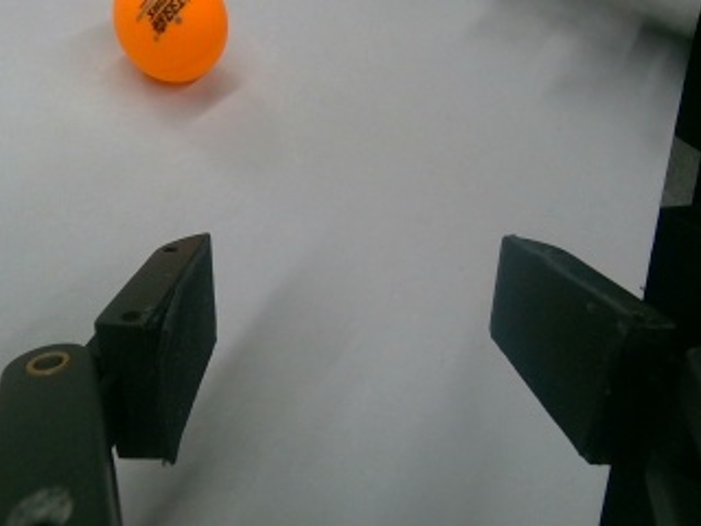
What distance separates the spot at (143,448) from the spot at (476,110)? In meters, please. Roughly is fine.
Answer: 0.21
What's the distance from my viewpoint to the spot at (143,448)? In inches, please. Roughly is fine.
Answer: 3
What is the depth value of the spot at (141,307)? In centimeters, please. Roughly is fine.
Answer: 7
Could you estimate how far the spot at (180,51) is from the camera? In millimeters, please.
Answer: 155
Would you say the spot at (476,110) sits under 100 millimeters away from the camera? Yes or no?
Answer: no
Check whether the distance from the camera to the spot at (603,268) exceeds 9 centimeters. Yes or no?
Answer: yes
